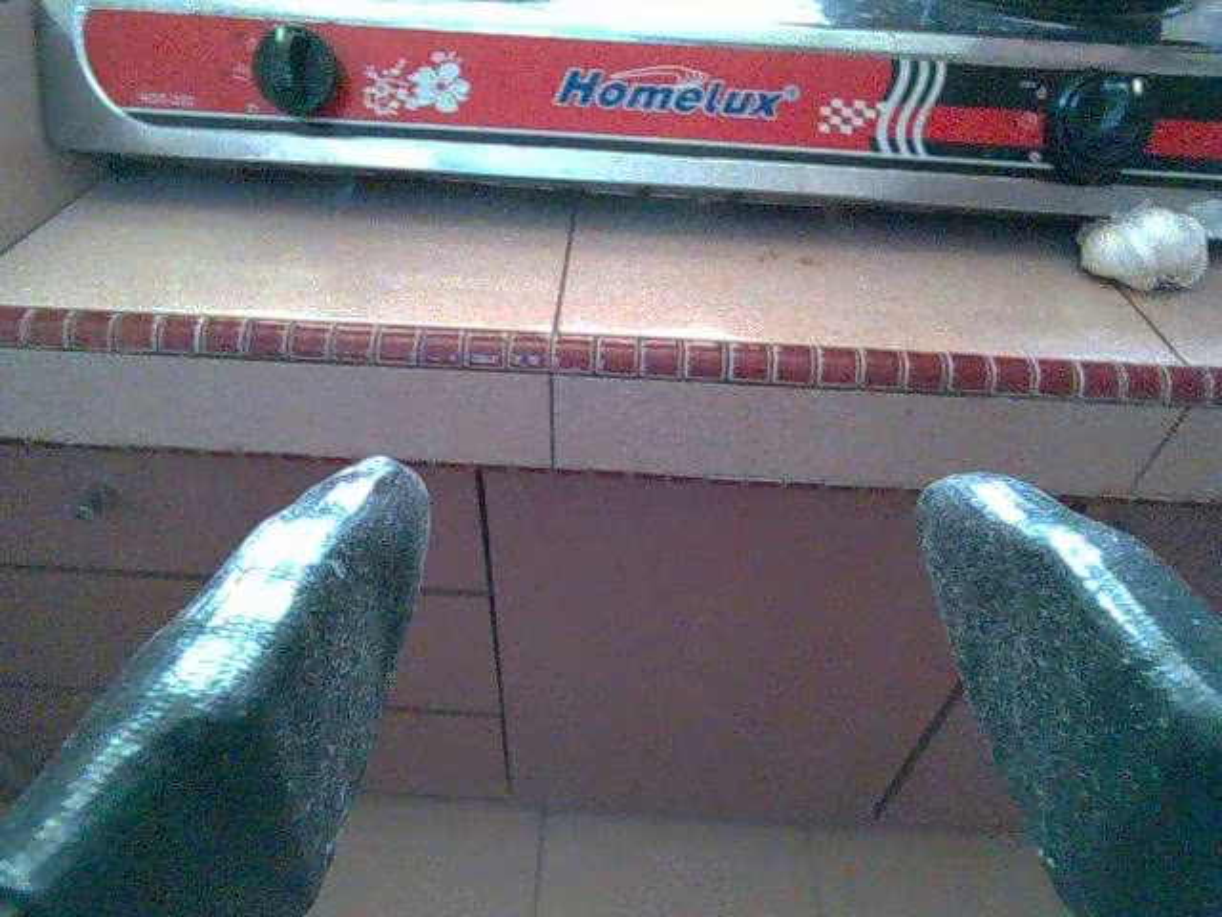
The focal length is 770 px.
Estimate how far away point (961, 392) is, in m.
0.333
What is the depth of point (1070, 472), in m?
0.367
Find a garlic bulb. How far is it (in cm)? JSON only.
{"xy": [1142, 243], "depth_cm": 37.1}
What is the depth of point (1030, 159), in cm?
38.5
